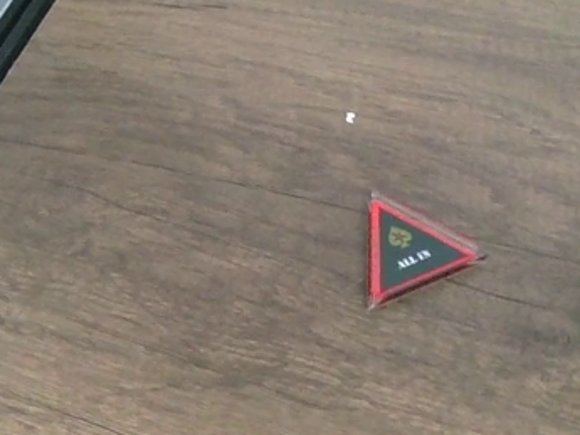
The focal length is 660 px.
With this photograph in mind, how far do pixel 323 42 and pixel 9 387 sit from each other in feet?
0.943

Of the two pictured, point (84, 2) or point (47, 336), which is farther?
point (84, 2)

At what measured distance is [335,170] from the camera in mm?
383

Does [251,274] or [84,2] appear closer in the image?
[251,274]

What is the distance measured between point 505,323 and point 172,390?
0.549 ft

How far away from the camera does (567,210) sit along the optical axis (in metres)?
0.377

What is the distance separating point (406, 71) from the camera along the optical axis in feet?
1.421

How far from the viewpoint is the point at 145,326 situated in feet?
1.043

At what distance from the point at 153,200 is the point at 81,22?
159mm

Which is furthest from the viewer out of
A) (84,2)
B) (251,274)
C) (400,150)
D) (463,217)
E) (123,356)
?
(84,2)

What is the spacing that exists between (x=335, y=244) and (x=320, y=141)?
71 millimetres

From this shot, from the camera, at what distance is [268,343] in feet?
1.041

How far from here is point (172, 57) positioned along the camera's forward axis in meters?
0.428

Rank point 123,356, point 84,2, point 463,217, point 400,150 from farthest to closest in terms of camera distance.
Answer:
point 84,2, point 400,150, point 463,217, point 123,356

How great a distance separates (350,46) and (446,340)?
0.211 meters

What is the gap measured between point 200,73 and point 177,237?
0.409ft

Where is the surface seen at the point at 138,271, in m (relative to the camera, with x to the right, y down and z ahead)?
(-0.078, 0.028, 0.336)

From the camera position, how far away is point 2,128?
0.387 meters

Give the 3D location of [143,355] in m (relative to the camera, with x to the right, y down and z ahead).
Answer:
(-0.071, 0.066, 0.309)

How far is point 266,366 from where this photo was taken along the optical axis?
310 mm

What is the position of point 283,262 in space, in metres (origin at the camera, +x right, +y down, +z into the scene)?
(-0.004, 0.024, 0.345)

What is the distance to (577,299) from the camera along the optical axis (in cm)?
34.3

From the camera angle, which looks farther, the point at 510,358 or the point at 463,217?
the point at 463,217
